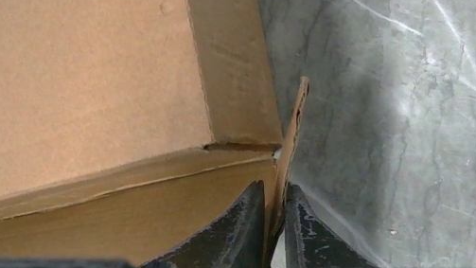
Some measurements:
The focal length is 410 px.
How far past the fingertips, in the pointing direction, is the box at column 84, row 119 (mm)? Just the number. 7
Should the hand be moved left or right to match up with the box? left
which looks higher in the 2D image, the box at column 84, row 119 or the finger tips the box at column 84, row 119
